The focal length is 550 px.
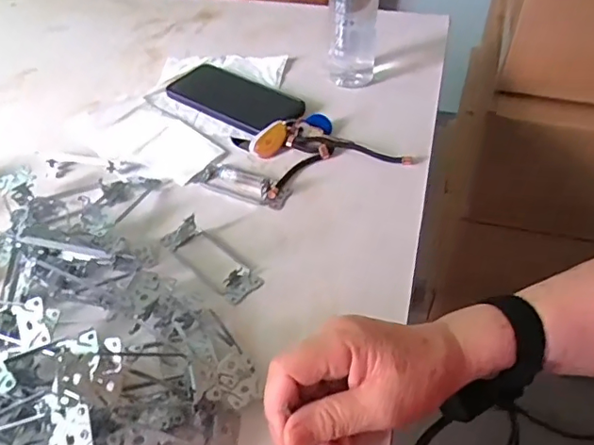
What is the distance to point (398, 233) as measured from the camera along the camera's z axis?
0.527m

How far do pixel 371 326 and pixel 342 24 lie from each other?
1.288 ft

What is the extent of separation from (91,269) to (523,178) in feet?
2.037

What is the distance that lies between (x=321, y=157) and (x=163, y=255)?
194mm

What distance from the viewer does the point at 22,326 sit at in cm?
36.5

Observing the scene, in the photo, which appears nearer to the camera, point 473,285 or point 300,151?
point 300,151

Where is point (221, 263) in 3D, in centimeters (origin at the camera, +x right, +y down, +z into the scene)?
(-6.6, 3.6, 48.1)

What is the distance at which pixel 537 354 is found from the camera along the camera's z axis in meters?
0.375

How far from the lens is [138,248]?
487mm

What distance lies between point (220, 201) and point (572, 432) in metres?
0.435

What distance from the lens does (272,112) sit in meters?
0.654

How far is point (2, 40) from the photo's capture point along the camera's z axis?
78.2 centimetres

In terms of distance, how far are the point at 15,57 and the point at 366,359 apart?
0.667 m

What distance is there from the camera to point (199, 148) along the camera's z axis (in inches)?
23.24

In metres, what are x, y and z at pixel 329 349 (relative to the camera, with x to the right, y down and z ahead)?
(0.020, 0.078, 0.337)

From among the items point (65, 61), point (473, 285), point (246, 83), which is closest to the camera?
point (246, 83)

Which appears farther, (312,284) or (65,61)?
(65,61)

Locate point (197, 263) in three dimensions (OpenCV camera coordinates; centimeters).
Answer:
(-8.8, 3.6, 48.5)

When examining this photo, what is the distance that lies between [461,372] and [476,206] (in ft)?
1.809

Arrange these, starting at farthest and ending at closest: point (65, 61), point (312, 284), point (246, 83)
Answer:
point (65, 61)
point (246, 83)
point (312, 284)

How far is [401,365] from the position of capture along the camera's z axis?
33.9cm

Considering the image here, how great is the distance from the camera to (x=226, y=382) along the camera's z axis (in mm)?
383

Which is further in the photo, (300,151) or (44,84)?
(44,84)
